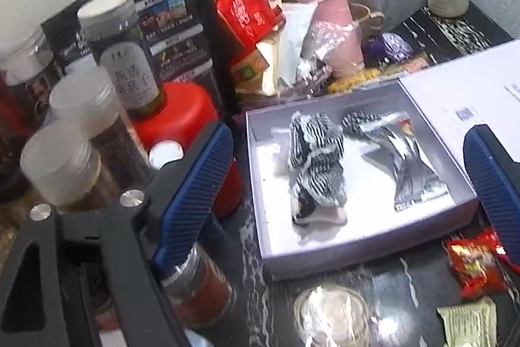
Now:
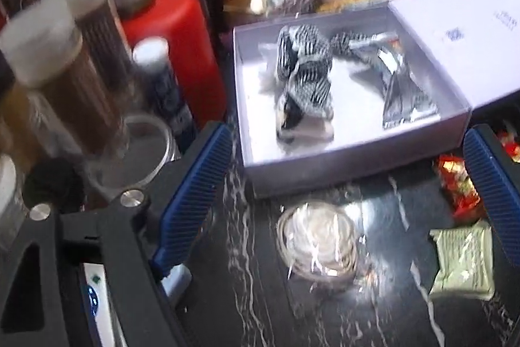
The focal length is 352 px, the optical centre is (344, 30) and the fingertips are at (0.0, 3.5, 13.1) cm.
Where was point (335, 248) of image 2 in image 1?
[348, 328]
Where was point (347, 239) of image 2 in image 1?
[360, 318]
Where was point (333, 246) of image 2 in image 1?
[346, 326]
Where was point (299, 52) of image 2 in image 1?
[311, 144]
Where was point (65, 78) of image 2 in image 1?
[88, 199]
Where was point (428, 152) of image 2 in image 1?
[438, 233]
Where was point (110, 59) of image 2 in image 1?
[128, 171]
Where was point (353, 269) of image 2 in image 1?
[365, 346]
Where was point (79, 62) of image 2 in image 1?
[100, 184]
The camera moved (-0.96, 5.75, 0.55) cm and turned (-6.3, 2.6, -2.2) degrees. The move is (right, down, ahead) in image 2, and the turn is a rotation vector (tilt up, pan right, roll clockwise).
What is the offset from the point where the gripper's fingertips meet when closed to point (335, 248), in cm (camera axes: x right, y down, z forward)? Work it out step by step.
Same point in image 1: (348, 328)
Lens distortion: too large to triangulate
Estimated depth ≈ 25.2 cm
Right of the camera ≈ -0.7 cm
Down from the camera ≈ 18.0 cm
From the fingertips = (right, down, depth) - fingertips = (-0.7, 18.0, 25.2) - (0.0, 3.5, 13.1) = (-0.7, 14.5, 12.1) cm
Between the fingers? no
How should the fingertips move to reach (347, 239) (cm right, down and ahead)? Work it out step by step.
Same point in image 1: (360, 318)
Lens distortion: too large to triangulate
Estimated depth ≈ 26.4 cm
Right of the camera ≈ 0.3 cm
Down from the camera ≈ 17.8 cm
From the fingertips = (right, down, depth) - fingertips = (0.3, 17.8, 26.4) - (0.0, 3.5, 13.1) = (0.3, 14.3, 13.3) cm
Between the fingers? no
